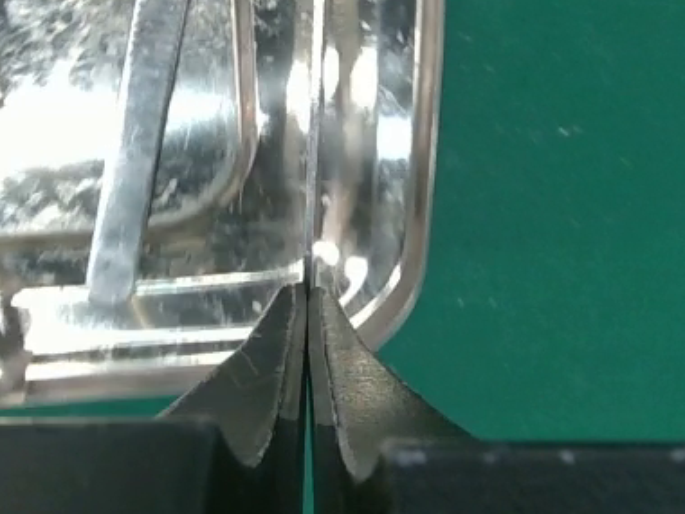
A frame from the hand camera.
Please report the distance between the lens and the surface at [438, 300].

roughly 18.1 centimeters

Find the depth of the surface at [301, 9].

roughly 13.9 centimeters

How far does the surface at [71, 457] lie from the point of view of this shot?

roughly 3.3 centimeters

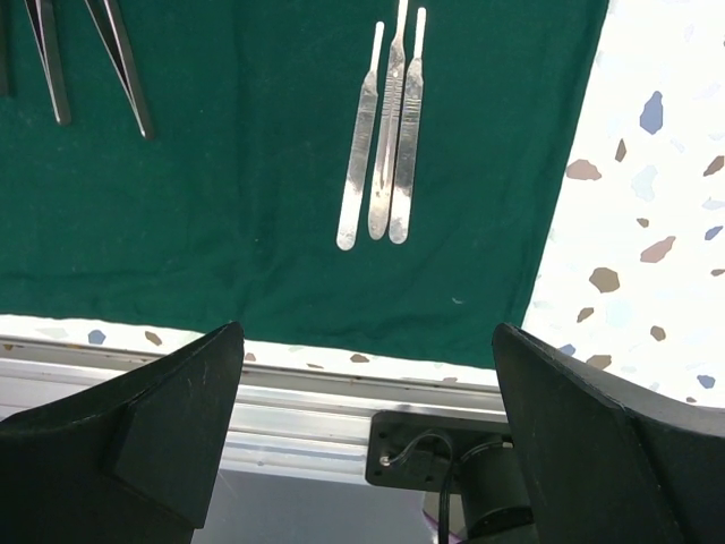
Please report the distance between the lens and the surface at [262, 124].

roughly 24.6 centimeters

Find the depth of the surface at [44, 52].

roughly 23.2 centimeters

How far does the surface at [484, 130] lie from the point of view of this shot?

roughly 24.3 centimeters

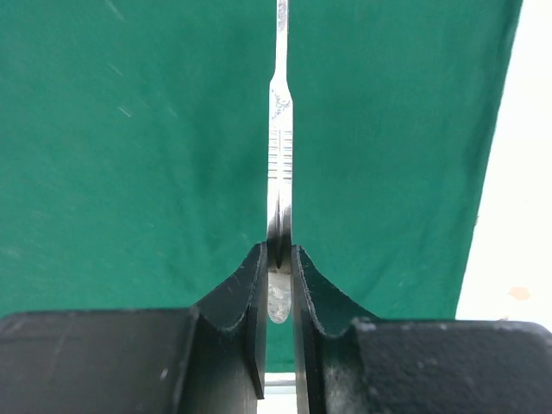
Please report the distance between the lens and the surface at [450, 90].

roughly 17.4 centimeters

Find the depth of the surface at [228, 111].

roughly 18.2 centimeters

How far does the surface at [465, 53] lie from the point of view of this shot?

roughly 16.6 centimeters

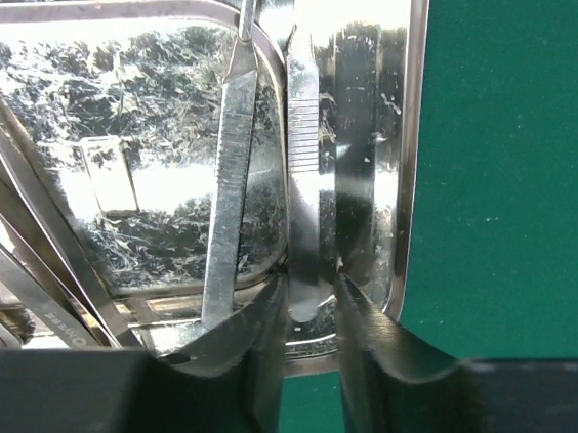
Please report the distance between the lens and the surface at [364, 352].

roughly 7.4 centimeters

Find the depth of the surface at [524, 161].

roughly 13.4 centimeters

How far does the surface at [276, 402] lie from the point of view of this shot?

roughly 11.8 centimeters

